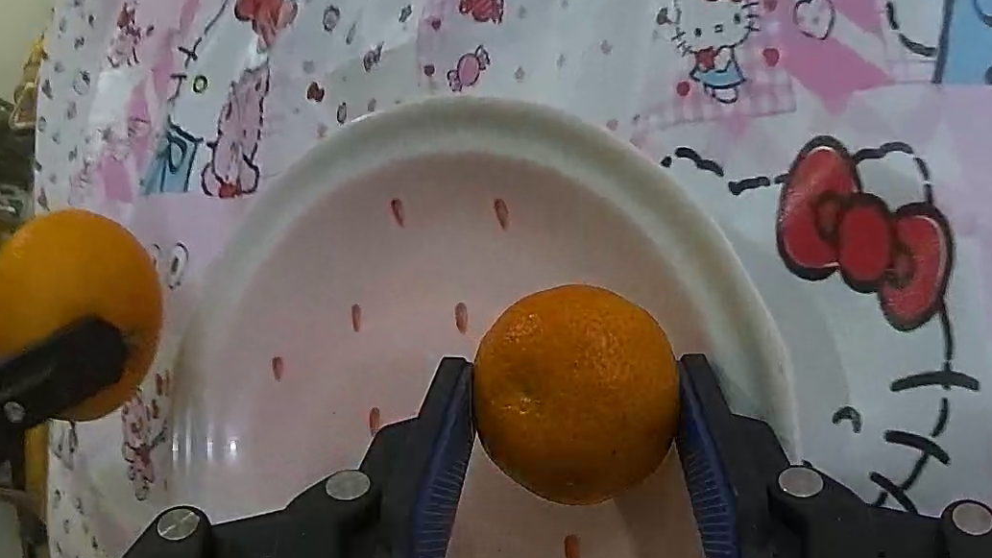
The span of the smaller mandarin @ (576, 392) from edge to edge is 1.5 inches.
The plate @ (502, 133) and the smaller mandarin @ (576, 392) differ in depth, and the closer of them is the smaller mandarin.
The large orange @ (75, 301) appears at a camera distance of 4.3 inches.
